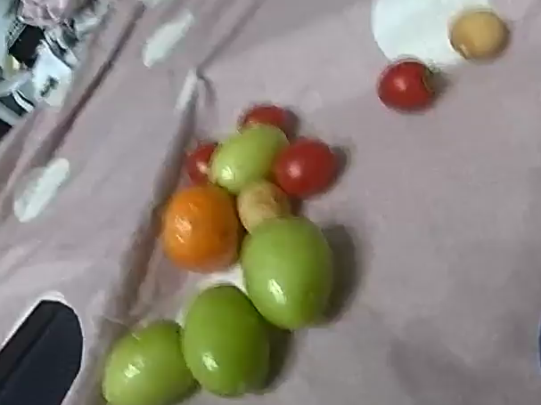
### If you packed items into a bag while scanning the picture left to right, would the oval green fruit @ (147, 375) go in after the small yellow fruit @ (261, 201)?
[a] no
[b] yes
[a] no

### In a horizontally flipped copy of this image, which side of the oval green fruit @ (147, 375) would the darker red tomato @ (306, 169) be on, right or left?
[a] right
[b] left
[b] left

